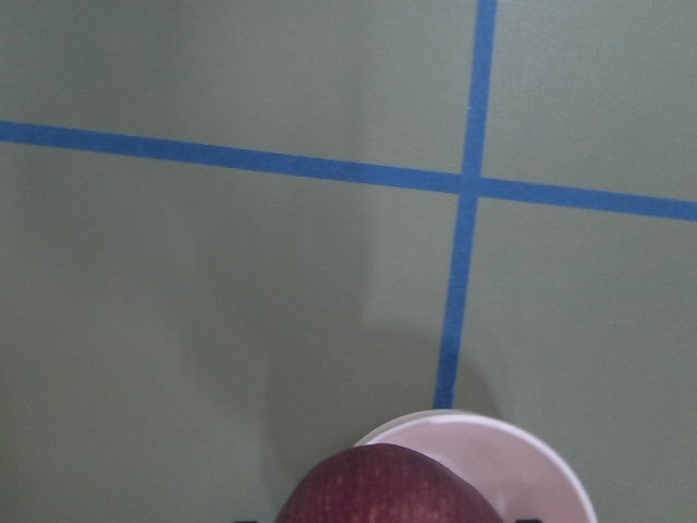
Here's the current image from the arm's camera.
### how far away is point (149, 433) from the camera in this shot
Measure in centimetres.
24.9

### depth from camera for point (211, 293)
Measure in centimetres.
25.0

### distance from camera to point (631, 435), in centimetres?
25.6

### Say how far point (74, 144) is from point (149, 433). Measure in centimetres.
14.7

